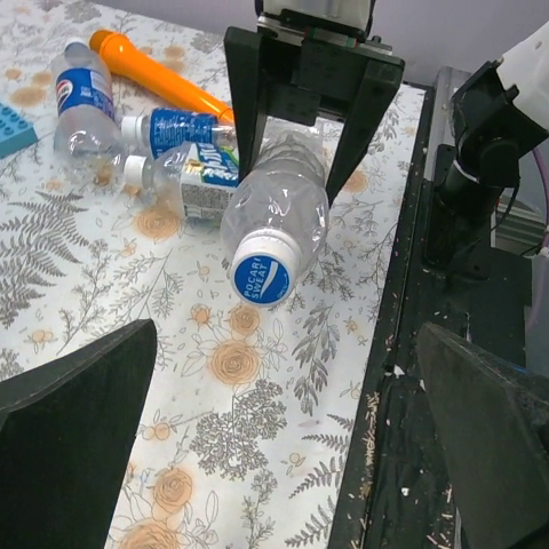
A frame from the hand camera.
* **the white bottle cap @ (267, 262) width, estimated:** 2.8 centimeters.
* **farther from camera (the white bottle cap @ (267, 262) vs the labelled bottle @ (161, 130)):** The labelled bottle.
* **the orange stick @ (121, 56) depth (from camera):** 54.9 centimeters.
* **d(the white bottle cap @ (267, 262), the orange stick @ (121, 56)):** 48.8 centimeters.
